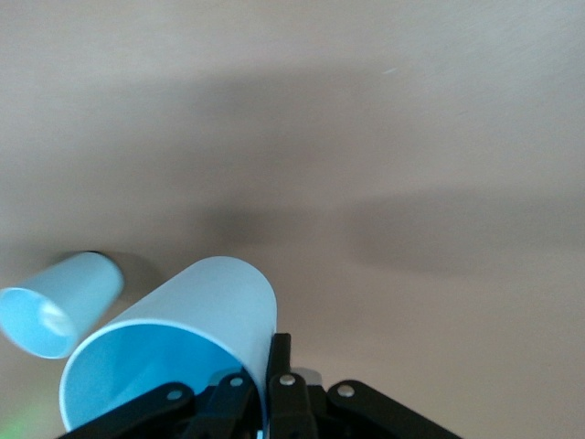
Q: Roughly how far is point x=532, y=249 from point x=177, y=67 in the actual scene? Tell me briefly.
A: approx 310 mm
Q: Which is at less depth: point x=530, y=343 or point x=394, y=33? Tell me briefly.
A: Point x=394, y=33, I think.
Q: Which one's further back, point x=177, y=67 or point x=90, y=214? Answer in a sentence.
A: That's point x=90, y=214.
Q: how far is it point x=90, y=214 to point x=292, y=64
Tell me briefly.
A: Approximately 241 mm.
